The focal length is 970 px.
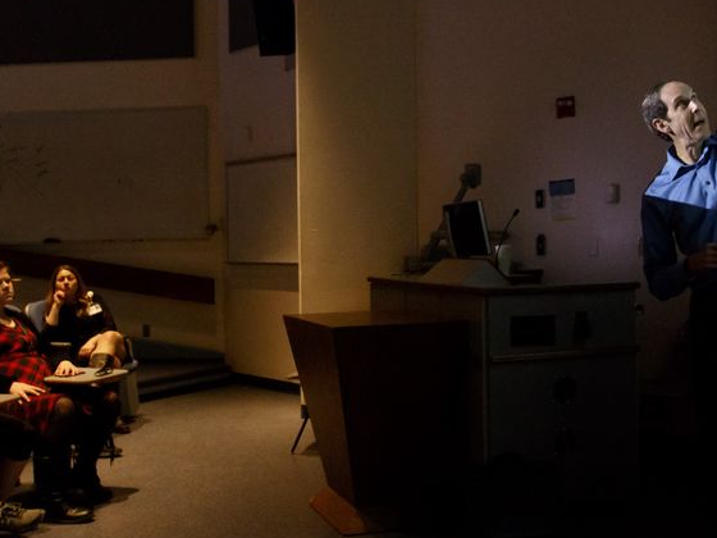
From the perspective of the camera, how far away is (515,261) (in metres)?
5.57

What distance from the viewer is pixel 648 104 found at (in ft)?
10.0

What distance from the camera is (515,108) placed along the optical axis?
546 cm

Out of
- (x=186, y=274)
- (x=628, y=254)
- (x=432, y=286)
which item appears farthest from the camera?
(x=186, y=274)

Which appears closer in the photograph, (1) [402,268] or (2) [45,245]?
(1) [402,268]

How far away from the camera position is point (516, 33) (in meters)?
5.42

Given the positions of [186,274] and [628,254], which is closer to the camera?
[628,254]

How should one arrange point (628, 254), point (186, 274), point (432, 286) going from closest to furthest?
1. point (432, 286)
2. point (628, 254)
3. point (186, 274)

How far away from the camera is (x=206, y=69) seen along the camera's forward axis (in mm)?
8312

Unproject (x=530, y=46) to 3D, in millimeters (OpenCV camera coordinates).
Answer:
(971, -1255, 5385)

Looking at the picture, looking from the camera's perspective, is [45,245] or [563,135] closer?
[563,135]

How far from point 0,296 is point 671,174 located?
2.89 metres

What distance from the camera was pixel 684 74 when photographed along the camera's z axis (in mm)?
4990

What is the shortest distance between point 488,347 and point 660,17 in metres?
2.34

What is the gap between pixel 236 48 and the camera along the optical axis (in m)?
7.95

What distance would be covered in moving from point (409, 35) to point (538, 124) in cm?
99

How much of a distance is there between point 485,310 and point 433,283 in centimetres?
54

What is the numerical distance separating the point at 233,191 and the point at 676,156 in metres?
5.43

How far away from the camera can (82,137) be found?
8.54 metres

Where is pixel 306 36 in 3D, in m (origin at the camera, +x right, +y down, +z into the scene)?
(-0.31, -1.40, 5.85)

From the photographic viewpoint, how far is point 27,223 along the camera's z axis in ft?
28.4

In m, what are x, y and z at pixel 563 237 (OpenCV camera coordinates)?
(1.14, -0.17, 5.34)

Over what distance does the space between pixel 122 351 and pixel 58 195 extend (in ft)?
12.4
